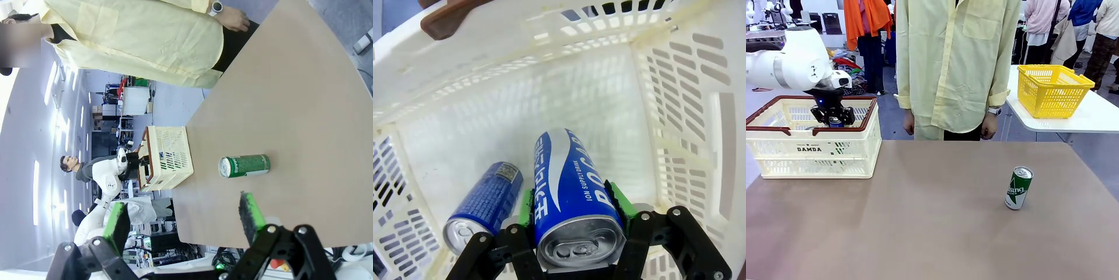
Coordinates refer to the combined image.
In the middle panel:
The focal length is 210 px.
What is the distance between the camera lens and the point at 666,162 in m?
0.245

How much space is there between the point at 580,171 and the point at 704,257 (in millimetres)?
93

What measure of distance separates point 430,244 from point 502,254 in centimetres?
27.3

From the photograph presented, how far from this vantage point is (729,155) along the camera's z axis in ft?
0.375

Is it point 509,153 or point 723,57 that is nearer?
point 723,57

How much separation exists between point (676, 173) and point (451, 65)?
0.794 feet

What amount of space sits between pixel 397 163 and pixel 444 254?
0.560ft

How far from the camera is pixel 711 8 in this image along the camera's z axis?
0.260 feet

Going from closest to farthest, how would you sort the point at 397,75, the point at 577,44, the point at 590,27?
1. the point at 397,75
2. the point at 590,27
3. the point at 577,44

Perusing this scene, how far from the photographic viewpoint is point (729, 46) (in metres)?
0.081

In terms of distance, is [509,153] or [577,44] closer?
[577,44]

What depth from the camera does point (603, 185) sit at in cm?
13.6

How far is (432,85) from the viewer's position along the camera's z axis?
153 mm

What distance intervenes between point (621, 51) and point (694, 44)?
0.426 ft

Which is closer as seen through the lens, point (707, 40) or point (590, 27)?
point (707, 40)

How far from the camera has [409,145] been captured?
0.857 feet

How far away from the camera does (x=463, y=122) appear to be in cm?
25.6

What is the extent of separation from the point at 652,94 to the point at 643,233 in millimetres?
192

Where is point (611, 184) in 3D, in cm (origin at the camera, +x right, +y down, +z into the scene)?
(3.4, 2.5, 14.5)

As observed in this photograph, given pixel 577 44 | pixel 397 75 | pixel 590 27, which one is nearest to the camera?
pixel 397 75

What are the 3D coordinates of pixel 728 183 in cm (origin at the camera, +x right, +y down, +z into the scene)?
(12.1, 2.5, 12.0)

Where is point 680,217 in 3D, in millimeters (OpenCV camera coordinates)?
(62, 36, 96)

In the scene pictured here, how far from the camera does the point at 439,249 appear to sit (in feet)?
0.937
